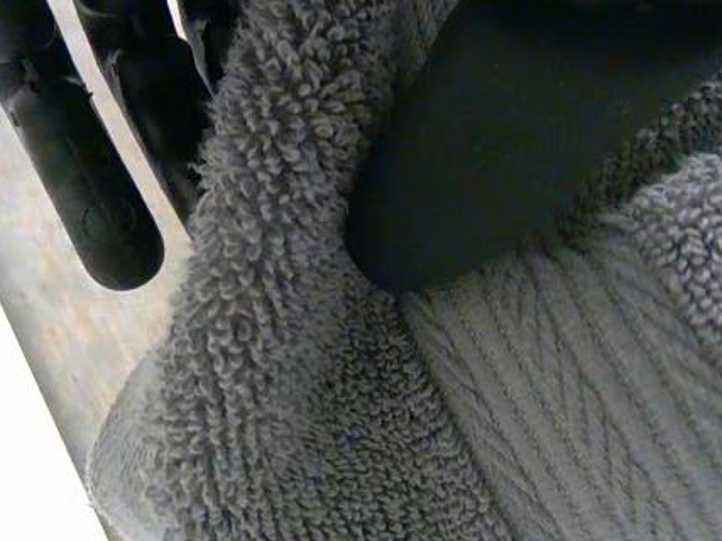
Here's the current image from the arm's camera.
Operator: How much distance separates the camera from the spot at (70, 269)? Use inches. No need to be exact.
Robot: Roughly 29 in.
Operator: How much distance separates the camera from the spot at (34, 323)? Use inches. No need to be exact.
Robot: Roughly 28 in.
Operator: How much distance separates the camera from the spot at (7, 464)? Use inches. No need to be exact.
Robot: Roughly 25 in.
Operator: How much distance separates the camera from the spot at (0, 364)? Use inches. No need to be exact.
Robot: Roughly 27 in.
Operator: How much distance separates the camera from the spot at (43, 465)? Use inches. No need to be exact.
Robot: Roughly 26 in.
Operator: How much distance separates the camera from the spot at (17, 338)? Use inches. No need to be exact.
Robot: Roughly 28 in.
